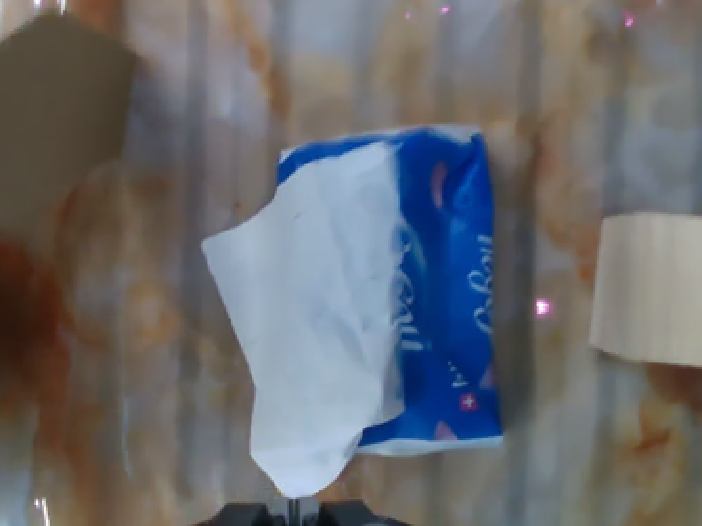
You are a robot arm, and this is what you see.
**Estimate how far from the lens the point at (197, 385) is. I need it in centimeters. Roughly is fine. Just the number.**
41

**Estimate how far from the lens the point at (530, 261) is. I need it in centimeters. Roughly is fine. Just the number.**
42

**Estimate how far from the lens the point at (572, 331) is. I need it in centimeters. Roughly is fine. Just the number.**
42

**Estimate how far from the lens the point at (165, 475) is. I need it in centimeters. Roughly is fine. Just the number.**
41

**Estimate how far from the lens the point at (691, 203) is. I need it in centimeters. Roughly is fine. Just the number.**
42

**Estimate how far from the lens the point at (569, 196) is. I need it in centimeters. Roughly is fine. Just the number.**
42

